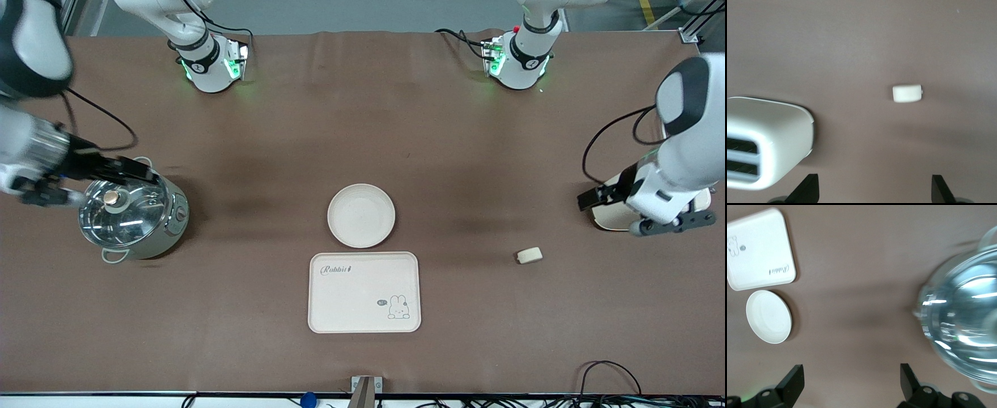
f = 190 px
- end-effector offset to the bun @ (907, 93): right by 5.3 cm; up by 8.1 cm; forward by 25.1 cm
